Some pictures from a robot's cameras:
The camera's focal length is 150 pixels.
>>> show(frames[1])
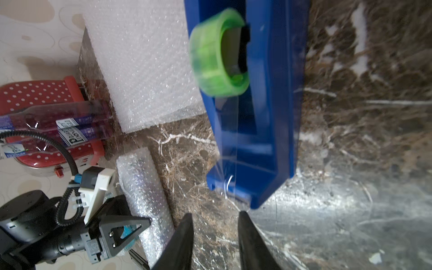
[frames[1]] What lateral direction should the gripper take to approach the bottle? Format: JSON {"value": "left"}
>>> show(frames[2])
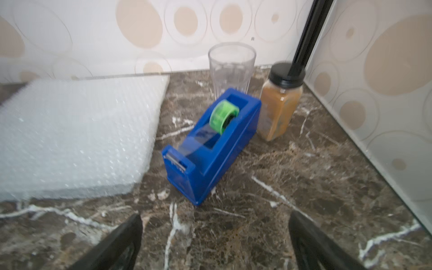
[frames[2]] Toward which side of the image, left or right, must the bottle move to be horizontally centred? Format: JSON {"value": "left"}
